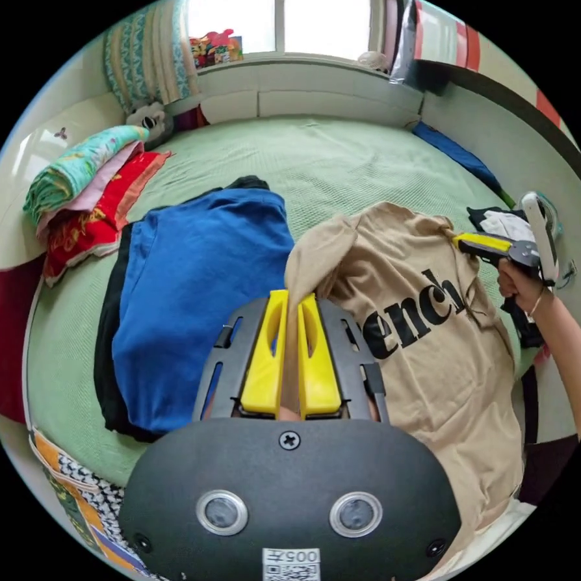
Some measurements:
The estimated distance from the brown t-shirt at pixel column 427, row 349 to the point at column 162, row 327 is 331 mm.
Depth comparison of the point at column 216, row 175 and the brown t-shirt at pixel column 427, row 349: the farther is the point at column 216, row 175.
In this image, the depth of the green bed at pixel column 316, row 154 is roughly 478 mm.
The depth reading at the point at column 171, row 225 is 212 mm.
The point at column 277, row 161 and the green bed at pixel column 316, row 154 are 134 mm apart.
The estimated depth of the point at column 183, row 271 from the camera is 183 mm.
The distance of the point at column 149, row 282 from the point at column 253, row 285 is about 125 mm.
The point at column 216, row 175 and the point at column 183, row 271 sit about 394 mm from each other.
